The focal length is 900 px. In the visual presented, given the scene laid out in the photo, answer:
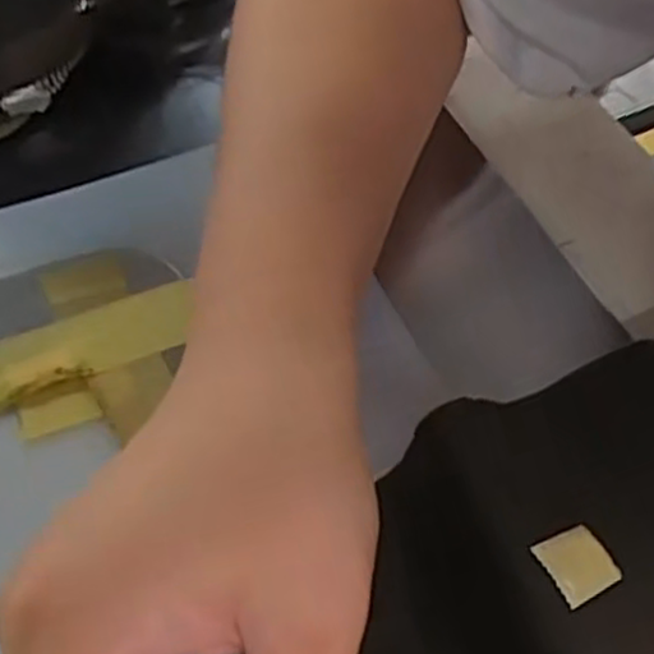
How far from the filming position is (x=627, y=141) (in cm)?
37.2

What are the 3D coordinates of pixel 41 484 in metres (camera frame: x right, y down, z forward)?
(-0.080, 0.046, 0.266)

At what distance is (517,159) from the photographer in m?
0.367

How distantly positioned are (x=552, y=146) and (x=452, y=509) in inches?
7.50

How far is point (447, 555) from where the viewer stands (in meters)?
0.232

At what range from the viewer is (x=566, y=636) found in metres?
0.221

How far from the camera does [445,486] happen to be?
240mm

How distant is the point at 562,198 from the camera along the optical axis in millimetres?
356

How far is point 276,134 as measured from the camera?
248mm

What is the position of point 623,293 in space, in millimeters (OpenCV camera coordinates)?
(108, -12, 319)

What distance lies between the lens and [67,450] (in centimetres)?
27.2

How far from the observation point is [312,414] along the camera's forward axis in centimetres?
19.4

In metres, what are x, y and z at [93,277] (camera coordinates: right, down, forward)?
(-0.075, -0.015, 0.307)

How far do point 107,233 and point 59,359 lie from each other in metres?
0.051
